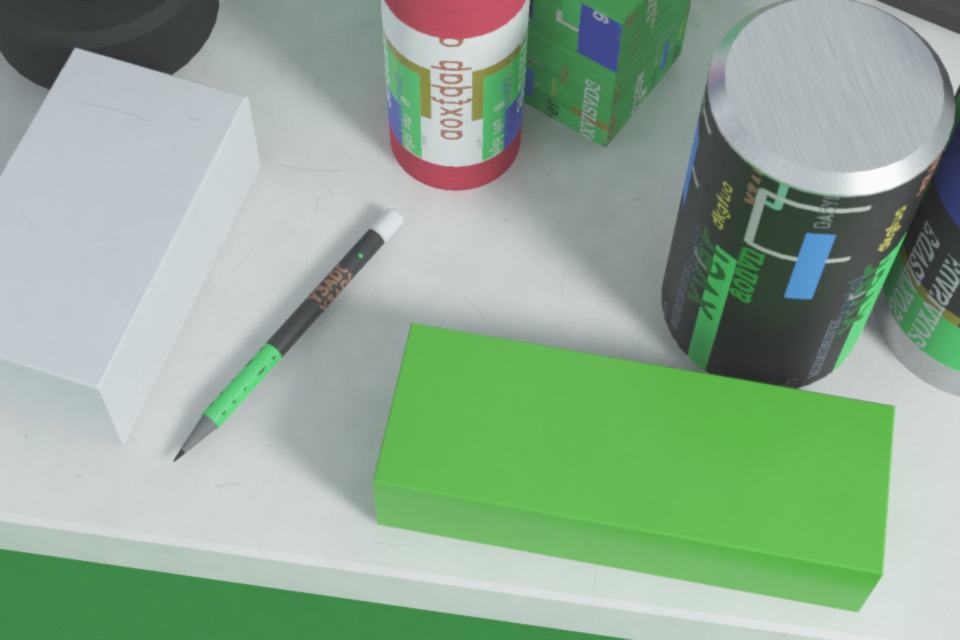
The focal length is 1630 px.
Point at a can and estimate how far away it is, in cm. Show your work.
Location: (801, 187)
Opposite edges: (688, 166), (913, 215)
Size in the image = sqrt((913 - 688)^2 + (215 - 166)^2) = 230 px
Physical size ≈ 6.3 cm
Depth = focal length * physical size / size in the image = 1630 * 6.3 / 230 = 44.6 cm
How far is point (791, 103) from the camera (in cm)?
42.9
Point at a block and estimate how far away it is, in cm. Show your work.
Location: (637, 467)
Opposite edges: (387, 422), (887, 511)
Size in the image = sqrt((887 - 387)^2 + (511 - 422)^2) = 508 px
Physical size ≈ 14.7 cm
Depth = focal length * physical size / size in the image = 1630 * 14.7 / 508 = 47.2 cm
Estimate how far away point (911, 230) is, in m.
0.493
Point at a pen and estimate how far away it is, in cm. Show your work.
Location: (293, 328)
Opposite edges: (174, 461), (398, 212)
Size in the image = sqrt((398 - 174)^2 + (461 - 212)^2) = 335 px
Physical size ≈ 11.2 cm
Depth = focal length * physical size / size in the image = 1630 * 11.2 / 335 = 54.5 cm
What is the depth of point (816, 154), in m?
0.421
